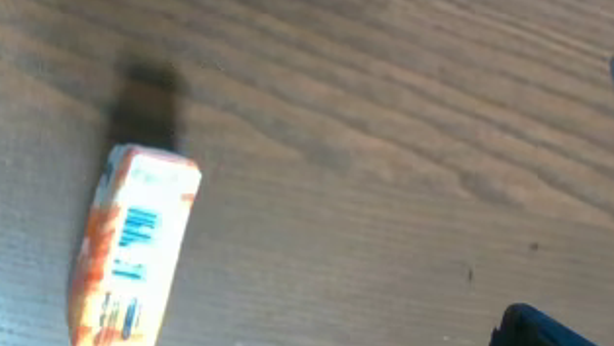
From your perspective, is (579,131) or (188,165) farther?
(579,131)

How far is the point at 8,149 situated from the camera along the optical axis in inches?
9.57

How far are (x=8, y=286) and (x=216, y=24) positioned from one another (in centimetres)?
13.9

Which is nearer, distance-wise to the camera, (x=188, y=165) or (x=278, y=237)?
(x=188, y=165)

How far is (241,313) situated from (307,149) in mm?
78

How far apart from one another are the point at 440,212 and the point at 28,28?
0.674ft

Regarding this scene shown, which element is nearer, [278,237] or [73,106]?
[73,106]

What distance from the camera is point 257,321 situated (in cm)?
28.5

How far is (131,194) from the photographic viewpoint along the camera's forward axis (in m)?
0.211

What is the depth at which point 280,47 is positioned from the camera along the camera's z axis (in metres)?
0.283

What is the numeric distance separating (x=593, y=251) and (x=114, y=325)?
252 millimetres

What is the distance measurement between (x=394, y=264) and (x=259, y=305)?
6.7cm

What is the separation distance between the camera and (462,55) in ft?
1.043

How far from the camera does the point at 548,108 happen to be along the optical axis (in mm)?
337

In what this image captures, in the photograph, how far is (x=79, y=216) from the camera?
0.837ft

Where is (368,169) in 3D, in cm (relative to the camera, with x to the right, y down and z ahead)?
(2.7, -0.2, 30.1)

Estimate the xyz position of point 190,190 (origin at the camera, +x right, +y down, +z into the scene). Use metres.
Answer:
(-0.041, 0.006, 0.219)

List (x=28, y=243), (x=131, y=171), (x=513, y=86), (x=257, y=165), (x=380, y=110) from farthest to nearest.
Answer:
(x=513, y=86) → (x=380, y=110) → (x=257, y=165) → (x=28, y=243) → (x=131, y=171)

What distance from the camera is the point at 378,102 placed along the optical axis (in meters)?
0.302

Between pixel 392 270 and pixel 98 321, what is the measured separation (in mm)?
146

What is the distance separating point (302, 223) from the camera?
0.953 ft

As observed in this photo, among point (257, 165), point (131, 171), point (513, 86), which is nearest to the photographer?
point (131, 171)

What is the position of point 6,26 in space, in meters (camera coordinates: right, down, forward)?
(-0.122, -0.059, 0.241)
